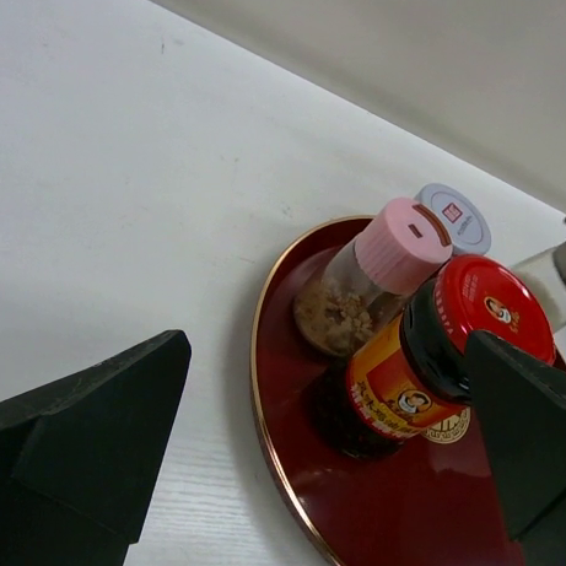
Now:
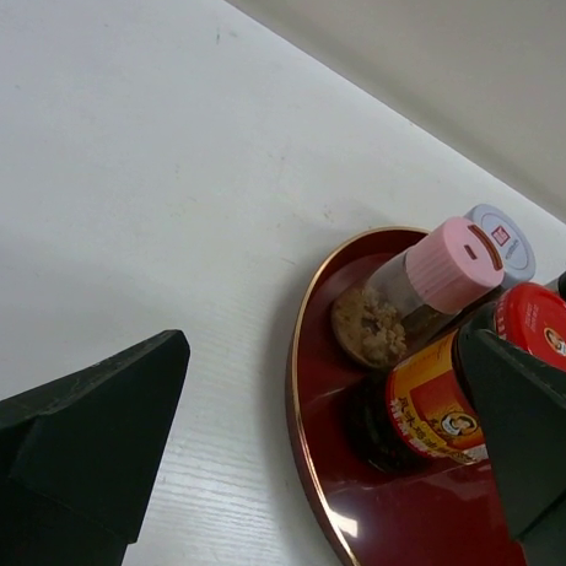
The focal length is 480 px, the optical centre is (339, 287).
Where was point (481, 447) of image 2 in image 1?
[441, 422]
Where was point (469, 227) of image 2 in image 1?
[414, 207]
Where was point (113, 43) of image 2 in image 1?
[53, 62]
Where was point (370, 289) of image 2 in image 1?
[331, 279]
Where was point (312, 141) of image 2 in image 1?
[266, 140]
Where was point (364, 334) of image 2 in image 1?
[327, 325]
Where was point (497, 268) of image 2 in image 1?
[446, 244]
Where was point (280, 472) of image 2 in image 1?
[249, 467]
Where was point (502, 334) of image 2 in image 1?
[440, 308]
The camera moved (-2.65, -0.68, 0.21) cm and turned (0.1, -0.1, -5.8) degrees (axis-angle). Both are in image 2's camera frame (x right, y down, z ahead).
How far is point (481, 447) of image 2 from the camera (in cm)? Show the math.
Match in image 1: (441, 422)
Lens distortion: small
Without the rotation = (441, 422) rotated by (-0.1, 0.1, 5.8) degrees = (428, 433)
Disparity in x = 428 - 481 = -53 px
Pixels from centre = 428 - 339 = 89 px
Depth = (focal length × move right - pixels from centre × move ahead) / disparity = (480 × (-2.65) - 89 × 0.21) / (-53) = (-1272 - 18.69) / (-53) = -1290.69 / (-53) = 24.4 cm
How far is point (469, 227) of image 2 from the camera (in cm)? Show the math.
Match in image 1: (414, 207)
Lens distortion: small
Without the rotation = (414, 207) rotated by (-0.1, 0.1, 5.8) degrees = (422, 216)
Disparity in x = 422 - 469 = -47 px
Pixels from centre = 422 - 339 = 83 px
Depth = (focal length × move right - pixels from centre × move ahead) / disparity = (480 × (-2.65) - 83 × 0.21) / (-47) = (-1272 - 17.43) / (-47) = -1289.43 / (-47) = 27.4 cm
